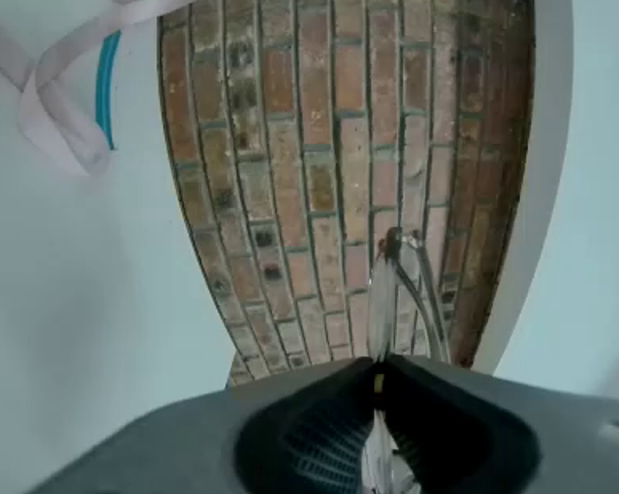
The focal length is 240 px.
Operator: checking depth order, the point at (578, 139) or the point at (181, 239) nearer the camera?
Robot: point at (578, 139)
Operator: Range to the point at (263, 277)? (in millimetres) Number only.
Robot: 514
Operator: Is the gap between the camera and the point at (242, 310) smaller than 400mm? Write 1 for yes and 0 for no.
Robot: 0
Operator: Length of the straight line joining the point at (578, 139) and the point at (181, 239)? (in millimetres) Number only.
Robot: 715
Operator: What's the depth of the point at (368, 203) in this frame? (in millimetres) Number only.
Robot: 438
